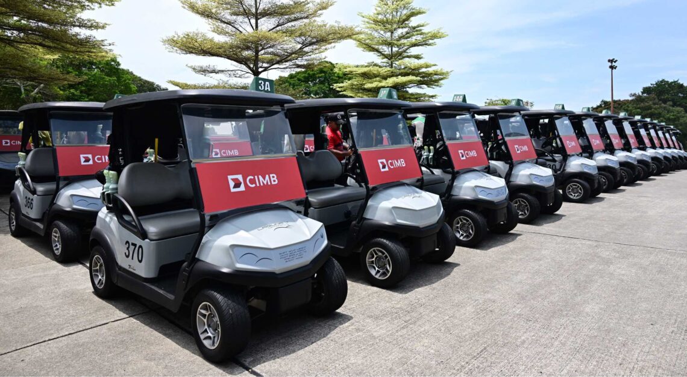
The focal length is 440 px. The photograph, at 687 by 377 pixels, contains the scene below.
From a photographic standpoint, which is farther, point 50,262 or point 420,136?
point 420,136

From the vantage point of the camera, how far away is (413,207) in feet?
15.2

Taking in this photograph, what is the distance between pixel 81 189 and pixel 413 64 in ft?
81.0

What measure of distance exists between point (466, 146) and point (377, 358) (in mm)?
4471

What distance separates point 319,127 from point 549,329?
3861mm

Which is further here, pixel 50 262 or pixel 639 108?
pixel 639 108

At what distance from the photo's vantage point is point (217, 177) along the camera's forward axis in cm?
338

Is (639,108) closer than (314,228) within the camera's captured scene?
No

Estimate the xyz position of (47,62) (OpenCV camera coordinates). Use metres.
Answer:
(-16.29, -6.94, 23.98)

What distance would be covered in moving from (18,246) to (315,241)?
5.04 m

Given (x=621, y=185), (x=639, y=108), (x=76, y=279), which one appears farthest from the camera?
(x=639, y=108)

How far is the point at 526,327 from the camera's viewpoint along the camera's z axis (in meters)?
3.62

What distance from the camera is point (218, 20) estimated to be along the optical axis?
22.2 meters

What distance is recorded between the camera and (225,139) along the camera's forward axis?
11.7 feet

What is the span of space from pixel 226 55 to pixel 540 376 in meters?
22.0

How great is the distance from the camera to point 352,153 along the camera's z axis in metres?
5.54

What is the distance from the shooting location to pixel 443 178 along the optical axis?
6711 millimetres

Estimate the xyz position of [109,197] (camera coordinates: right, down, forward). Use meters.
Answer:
(-2.15, 0.09, 4.02)

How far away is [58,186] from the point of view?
562cm

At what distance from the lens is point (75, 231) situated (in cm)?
531

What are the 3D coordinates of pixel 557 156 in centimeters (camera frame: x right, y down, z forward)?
(499, -75, 1019)

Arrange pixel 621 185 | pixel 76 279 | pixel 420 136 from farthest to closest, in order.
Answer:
pixel 621 185
pixel 420 136
pixel 76 279

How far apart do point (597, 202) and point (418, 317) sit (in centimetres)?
820
